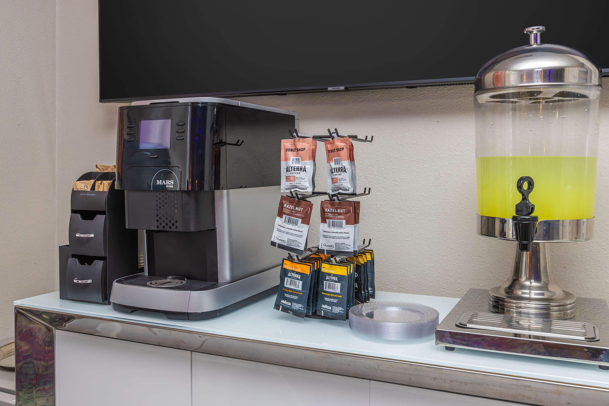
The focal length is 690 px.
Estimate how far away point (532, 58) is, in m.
1.25
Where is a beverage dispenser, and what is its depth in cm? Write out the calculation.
Position in the image: (544, 153)
Endpoints: (532, 313), (539, 26)
Span in the image = sqrt((539 - 532)^2 + (313 - 26)^2) = 287 px
Real span ≈ 54.4 cm
Distance from the camera = focal length * real span / span in the image = 690 * 54.4 / 287 = 130.8 cm
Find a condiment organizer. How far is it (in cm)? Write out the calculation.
Position in the image: (97, 243)
Endpoints: (90, 301), (106, 172)
Span in the image = sqrt((106 - 90)^2 + (301 - 172)^2) = 130 px
Real span ≈ 28.7 cm
Distance from the camera = focal length * real span / span in the image = 690 * 28.7 / 130 = 152.3 cm
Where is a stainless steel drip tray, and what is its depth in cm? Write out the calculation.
Position in the image: (528, 326)
Endpoints: (459, 319), (598, 332)
Span in the image = sqrt((598 - 459)^2 + (332 - 319)^2) = 140 px
Real span ≈ 24.0 cm
Distance from the camera = focal length * real span / span in the image = 690 * 24.0 / 140 = 118.3 cm
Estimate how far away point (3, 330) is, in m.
1.97
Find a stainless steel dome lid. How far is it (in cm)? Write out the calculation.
Position in the image: (538, 66)
Endpoints: (480, 69), (597, 63)
Span in the image = sqrt((597 - 480)^2 + (69 - 63)^2) = 117 px
Real span ≈ 21.5 cm
Distance from the camera = focal length * real span / span in the image = 690 * 21.5 / 117 = 126.8 cm
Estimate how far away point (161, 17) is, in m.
1.83
